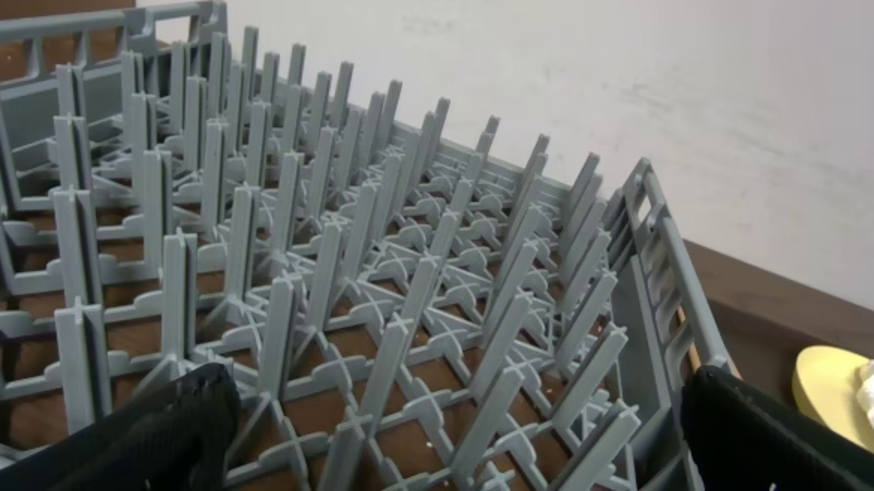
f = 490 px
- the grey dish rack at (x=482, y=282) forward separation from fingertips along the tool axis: 255 mm
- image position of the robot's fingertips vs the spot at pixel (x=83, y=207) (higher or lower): lower
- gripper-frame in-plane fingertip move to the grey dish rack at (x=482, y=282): 23 mm to the right / 140 mm down
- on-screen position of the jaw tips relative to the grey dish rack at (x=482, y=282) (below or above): below
